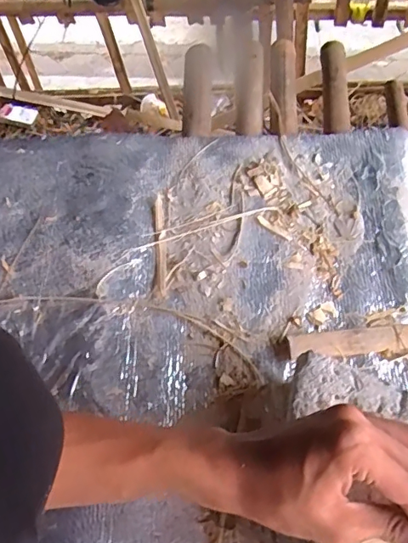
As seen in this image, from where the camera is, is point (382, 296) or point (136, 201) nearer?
point (382, 296)

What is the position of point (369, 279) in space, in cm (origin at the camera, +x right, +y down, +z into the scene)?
(19.5, 0.9, 56.7)

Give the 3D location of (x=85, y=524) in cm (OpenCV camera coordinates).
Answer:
(-10.9, 23.4, 45.6)

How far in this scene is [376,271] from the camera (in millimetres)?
569

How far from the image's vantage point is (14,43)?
124.3 centimetres

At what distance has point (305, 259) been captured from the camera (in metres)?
0.58

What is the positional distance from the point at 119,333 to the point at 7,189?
0.850 ft

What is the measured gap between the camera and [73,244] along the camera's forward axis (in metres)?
0.60

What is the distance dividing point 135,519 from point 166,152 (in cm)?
44.8

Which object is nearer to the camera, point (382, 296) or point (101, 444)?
point (101, 444)

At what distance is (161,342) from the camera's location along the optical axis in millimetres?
538

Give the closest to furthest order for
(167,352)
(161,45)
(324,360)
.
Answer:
(324,360)
(167,352)
(161,45)

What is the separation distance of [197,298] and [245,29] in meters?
0.86

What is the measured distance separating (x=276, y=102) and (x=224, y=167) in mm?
143

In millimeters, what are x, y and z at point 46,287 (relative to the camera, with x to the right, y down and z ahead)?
(-186, 18, 578)

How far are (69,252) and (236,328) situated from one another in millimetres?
226

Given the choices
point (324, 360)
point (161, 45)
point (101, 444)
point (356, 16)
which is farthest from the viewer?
point (161, 45)

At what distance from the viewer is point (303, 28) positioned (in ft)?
3.86

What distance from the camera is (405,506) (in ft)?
0.92

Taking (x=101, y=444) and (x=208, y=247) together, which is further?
(x=208, y=247)

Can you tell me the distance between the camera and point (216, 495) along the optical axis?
0.30 m

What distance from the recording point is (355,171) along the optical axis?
0.63m

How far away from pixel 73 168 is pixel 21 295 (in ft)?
0.62
